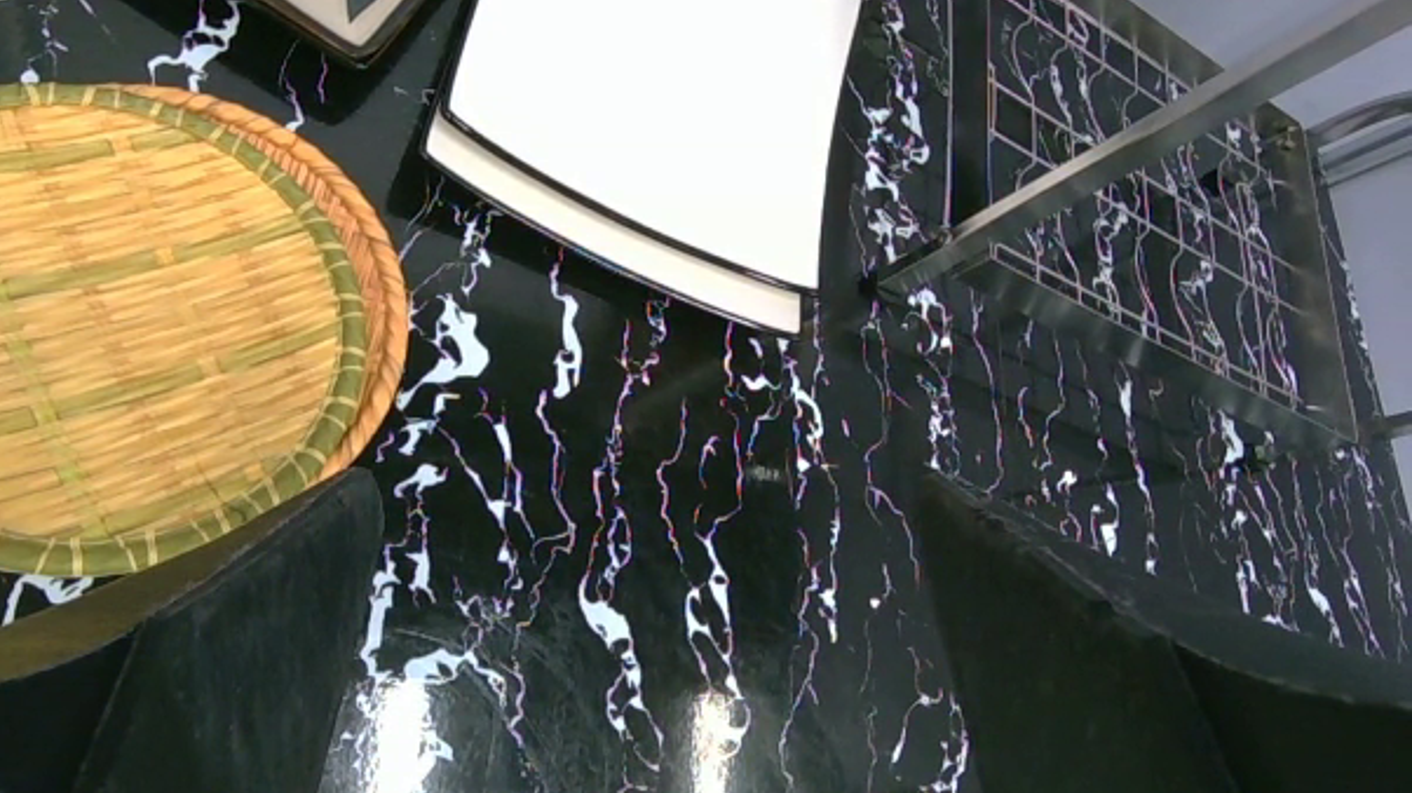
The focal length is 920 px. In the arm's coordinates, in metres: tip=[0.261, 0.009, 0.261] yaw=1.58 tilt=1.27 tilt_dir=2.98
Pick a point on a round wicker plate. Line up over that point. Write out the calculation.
Round wicker plate: at (141, 329)
Spot straight below the gripper: (347, 612)
Gap right in the picture: about -0.089 m
Gap up in the picture: about 0.094 m
Picture right, in the arm's axes = (cos(yaw), sin(yaw)) = (cos(1.58), sin(1.58)) = (-0.009, 1.000)
Picture up, in the arm's axes = (-sin(yaw), cos(yaw)) = (-1.000, -0.009)
Move = gap right * picture right + gap up * picture up = -0.089 * (-0.009, 1.000) + 0.094 * (-1.000, -0.009) = (-0.093, -0.090) m
Target = tip + move = (0.261, 0.009) + (-0.093, -0.090) = (0.168, -0.081) m
Length of the move = sqrt((-0.093)^2 + (-0.090)^2) = 0.129 m
Lined up before moving (within 0.02 m)? 0.129 >= 0.02, so no
